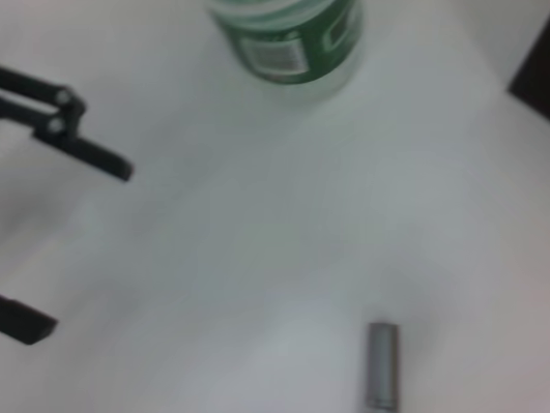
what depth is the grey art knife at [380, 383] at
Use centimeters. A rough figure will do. 25 centimeters
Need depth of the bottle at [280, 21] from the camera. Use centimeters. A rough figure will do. 20 centimeters
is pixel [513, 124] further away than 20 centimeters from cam yep
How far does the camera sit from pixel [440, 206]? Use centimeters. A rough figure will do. 27 centimeters
